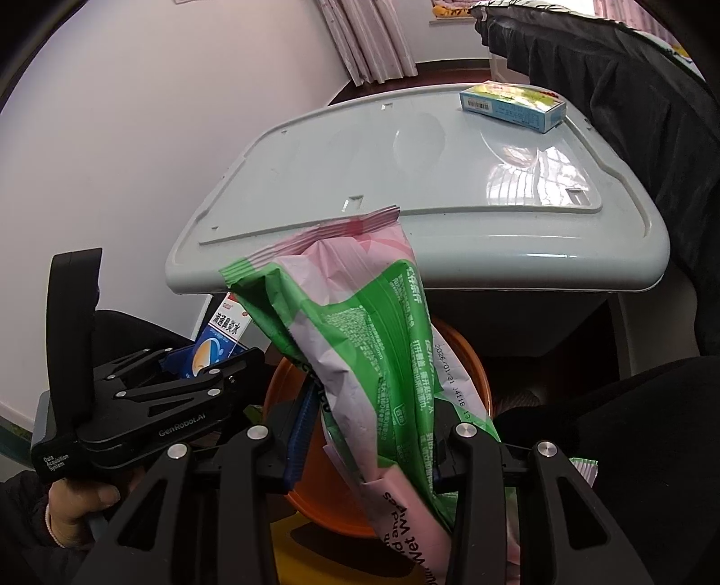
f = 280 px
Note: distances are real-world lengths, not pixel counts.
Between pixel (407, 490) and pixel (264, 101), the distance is 1293 mm.
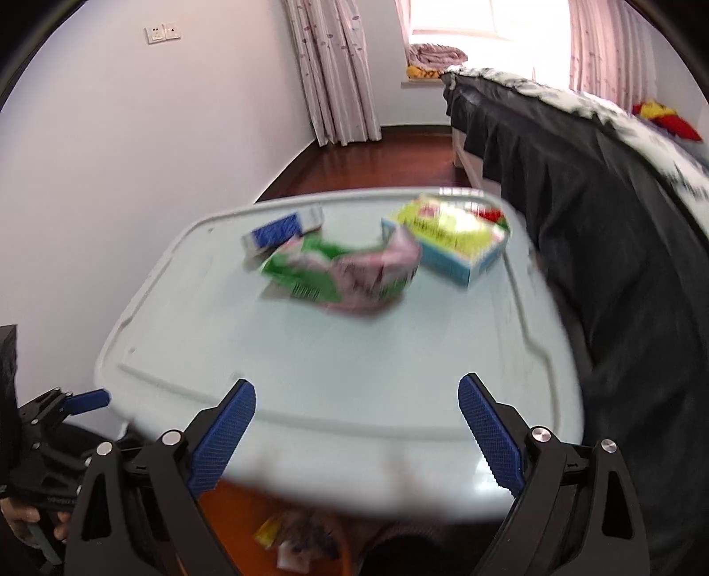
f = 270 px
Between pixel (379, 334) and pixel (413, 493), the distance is 153 mm.
